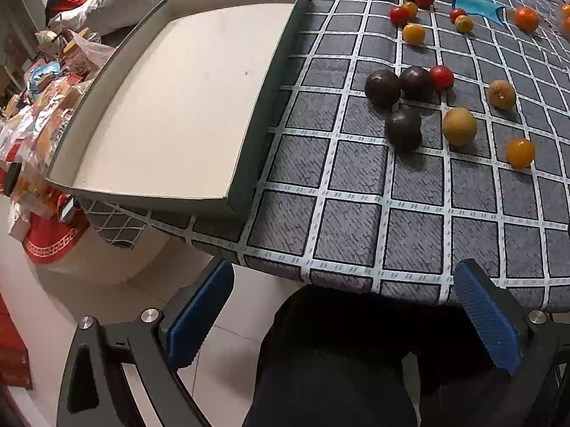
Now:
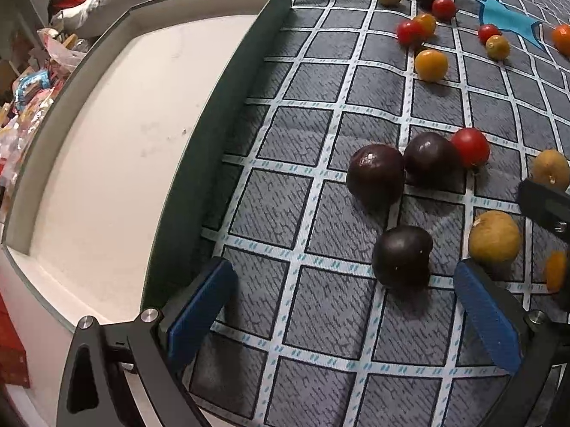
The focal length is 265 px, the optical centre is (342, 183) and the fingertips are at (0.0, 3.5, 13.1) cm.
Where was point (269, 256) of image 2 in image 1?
[316, 136]
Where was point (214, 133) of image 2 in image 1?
[276, 72]
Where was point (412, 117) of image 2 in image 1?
[402, 63]
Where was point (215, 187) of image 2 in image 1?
[276, 103]
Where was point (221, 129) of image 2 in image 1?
[279, 70]
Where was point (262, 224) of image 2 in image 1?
[309, 120]
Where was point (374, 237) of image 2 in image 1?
[384, 123]
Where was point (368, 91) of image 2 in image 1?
[372, 49]
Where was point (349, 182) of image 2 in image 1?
[365, 93]
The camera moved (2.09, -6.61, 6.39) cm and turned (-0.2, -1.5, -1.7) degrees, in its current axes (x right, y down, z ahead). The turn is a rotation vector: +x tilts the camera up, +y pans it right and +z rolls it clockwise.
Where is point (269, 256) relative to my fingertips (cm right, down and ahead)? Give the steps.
Same point in image 1: (316, 136)
Lens distortion: small
Corrected for the turn = (316, 136) rotated by (0.2, 1.5, 1.7) degrees = (324, 135)
Parallax in y = 135 - 256 = -121 px
Pixels from centre = 135 - 183 = -48 px
Depth = (focal length * move down - pixels from centre * move ahead) / parallax = (265 * (-6.61) - (-48) * 6.39) / (-121) = (-1751.65 - (-306.72)) / (-121) = -1444.93 / (-121) = 11.9 cm
Right of the camera ≈ -3.4 cm
Down from the camera ≈ 3.4 cm
From the fingertips = (right, down, depth) - fingertips = (-3.4, 3.4, 11.9) - (0.0, 3.5, 13.1) = (-3.4, -0.1, -1.2) cm
Would the fingertips close on that exact spot? maybe
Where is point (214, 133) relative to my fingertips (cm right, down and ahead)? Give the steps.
Same point in image 1: (276, 72)
Lens distortion: large, but it has little effect on this depth
Corrected for the turn = (276, 72) rotated by (0.2, 1.5, 1.7) degrees = (287, 70)
Parallax in x = 287 - 214 = 73 px
Pixels from centre = 287 - 342 = -55 px
Depth = (focal length * move right - pixels from centre * move ahead) / parallax = (265 * 2.09 - (-55) * 6.39) / 73 = (553.85 - (-351.45)) / 73 = 905.3 / 73 = 12.4 cm
Right of the camera ≈ -6.7 cm
Down from the camera ≈ -2.6 cm
From the fingertips = (right, down, depth) - fingertips = (-6.7, -2.6, 12.4) - (0.0, 3.5, 13.1) = (-6.7, -6.1, -0.7) cm
Would the fingertips close on that exact spot? no
